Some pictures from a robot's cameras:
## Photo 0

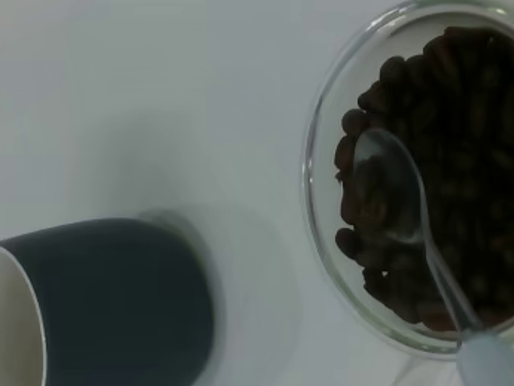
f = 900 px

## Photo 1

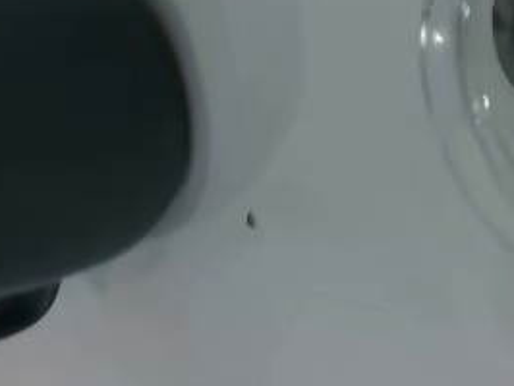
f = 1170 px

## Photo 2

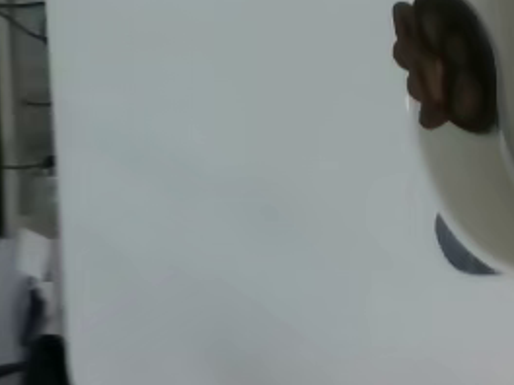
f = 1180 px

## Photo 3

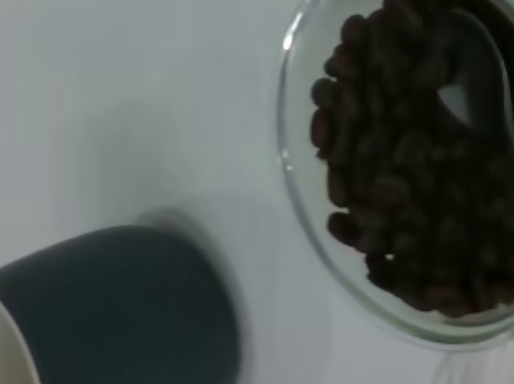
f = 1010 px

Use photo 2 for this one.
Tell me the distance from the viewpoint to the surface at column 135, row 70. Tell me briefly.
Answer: Its depth is about 66.1 centimeters.
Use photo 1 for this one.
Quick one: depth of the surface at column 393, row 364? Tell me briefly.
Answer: It's roughly 28.4 centimeters from the lens.
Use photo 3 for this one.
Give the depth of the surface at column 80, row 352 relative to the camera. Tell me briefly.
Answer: It's about 35.2 centimeters away.
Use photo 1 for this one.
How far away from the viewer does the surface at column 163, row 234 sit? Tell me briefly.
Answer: Looks like 34.9 centimeters.
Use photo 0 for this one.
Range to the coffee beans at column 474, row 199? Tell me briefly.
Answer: It's 22.7 centimeters away.
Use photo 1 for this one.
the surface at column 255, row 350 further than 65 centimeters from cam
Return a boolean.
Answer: False
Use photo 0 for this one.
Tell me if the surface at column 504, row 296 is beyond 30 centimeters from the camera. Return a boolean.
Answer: False
